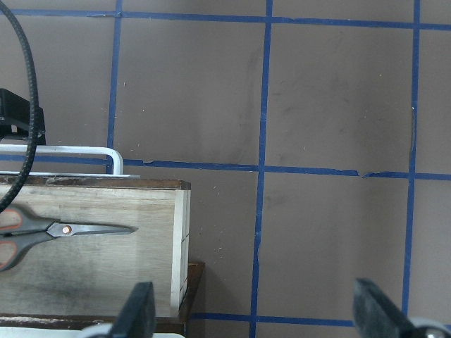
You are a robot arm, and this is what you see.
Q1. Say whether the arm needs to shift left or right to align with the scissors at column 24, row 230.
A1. Aligning the TCP with the scissors at column 24, row 230 requires a shift to the left.

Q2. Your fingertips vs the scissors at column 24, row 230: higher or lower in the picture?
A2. In the picture, the fingertips appear lower than the scissors at column 24, row 230.

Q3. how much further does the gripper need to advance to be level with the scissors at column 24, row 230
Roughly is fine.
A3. Projected onto the approach axis, the distance from the fingertips to the scissors at column 24, row 230 comes to 7in.

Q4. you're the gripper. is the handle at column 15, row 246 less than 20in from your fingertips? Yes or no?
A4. yes

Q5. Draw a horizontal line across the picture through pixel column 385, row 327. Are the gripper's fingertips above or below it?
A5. The gripper's fingertips appear above pixel column 385, row 327 in the picture.

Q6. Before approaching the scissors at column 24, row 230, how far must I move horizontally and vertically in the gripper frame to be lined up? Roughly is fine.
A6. The in-plane displacement from the gripper axis to the scissors at column 24, row 230 amounts to 9in left and 1in down.

